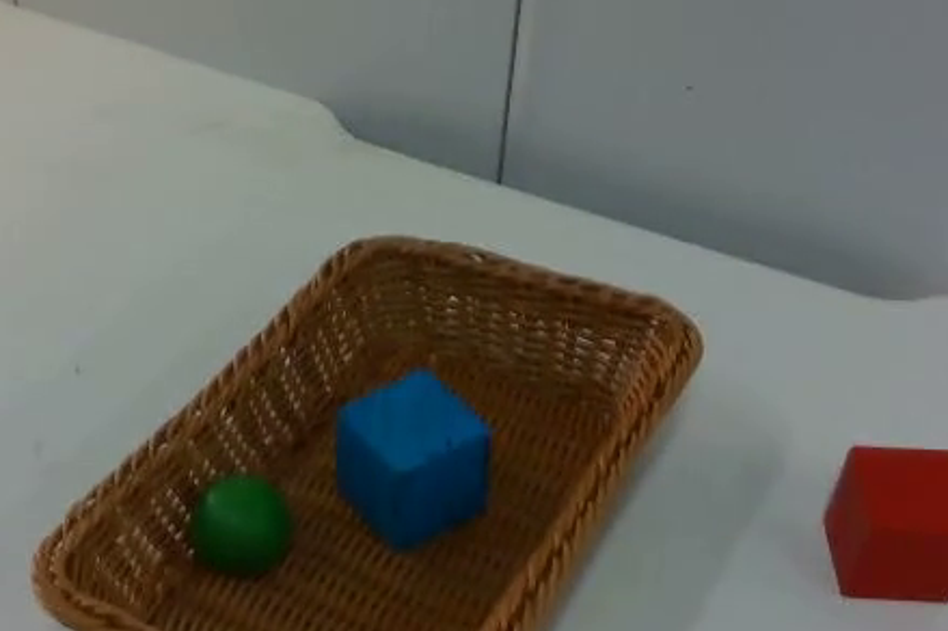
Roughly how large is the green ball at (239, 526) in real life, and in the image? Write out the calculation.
Real size ≈ 4.4 cm
Opposite edges: (191, 526), (292, 526)
Size in pixels = 292 - 191 = 101 px
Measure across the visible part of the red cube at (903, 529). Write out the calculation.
Real size ≈ 6.6 cm
Opposite edges: (900, 600), (908, 451)
Size in pixels = sqrt((908 - 900)^2 + (600 - 451)^2) = 149 px
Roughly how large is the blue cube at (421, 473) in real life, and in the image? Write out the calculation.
Real size ≈ 7.0 cm
Opposite edges: (379, 389), (448, 527)
Size in pixels = sqrt((448 - 379)^2 + (527 - 389)^2) = 154 px
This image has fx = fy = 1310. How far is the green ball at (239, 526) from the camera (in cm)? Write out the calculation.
Depth = focal length * real size / size in pixels = 1310 * 4.4 / 101 = 57.1 cm
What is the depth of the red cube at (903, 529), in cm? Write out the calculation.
Depth = focal length * real size / size in pixels = 1310 * 6.6 / 149 = 58.0 cm
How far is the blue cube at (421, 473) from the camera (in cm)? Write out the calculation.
Depth = focal length * real size / size in pixels = 1310 * 7.0 / 154 = 59.5 cm
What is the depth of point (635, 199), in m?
0.821
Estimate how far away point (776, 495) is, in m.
0.638
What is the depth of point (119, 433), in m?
0.664
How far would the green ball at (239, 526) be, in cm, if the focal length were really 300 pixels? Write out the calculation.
Depth = focal length * real size / size in pixels = 300 * 4.4 / 101 = 13.1 cm
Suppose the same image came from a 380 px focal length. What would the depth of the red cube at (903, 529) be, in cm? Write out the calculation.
Depth = focal length * real size / size in pixels = 380 * 6.6 / 149 = 16.8 cm
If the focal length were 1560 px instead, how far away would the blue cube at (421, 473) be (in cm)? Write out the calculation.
Depth = focal length * real size / size in pixels = 1560 * 7.0 / 154 = 70.9 cm
